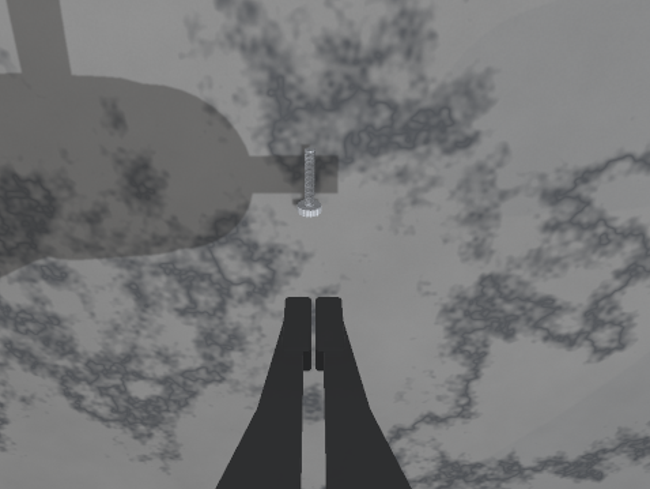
Quick check: how far is the bolt at (309, 200) from the surface at (552, 481)? In m, please.
Answer:
0.245
Where along the depth axis is the surface at (61, 318), counting from the camera? In m, please.
Answer:
0.227
I'd like to know how much farther the surface at (552, 481) is than the bolt at (309, 200) from where the camera is. In m, please.
Answer:
0.117
Is the surface at (8, 56) located more distant from the camera compared to the surface at (490, 369)?
Answer:
No
What depth would a depth sensor at the camera report for the surface at (414, 157)? In m, please.
Answer:
0.183
Determine the distance from the surface at (414, 157) to the surface at (29, 45). In m, please.
Answer:
0.141
Judge whether the surface at (29, 45) lies more than 0.07 meters away from the camera.
Answer:
Yes
